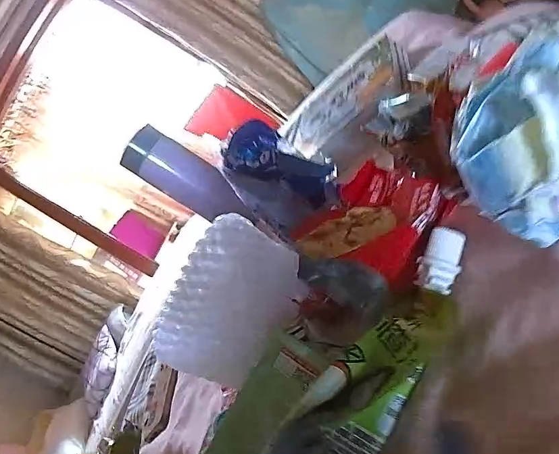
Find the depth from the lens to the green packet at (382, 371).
Approx. 15.6 centimetres.

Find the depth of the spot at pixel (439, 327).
Approx. 15.9 centimetres.

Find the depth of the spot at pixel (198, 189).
Approx. 51.5 centimetres.

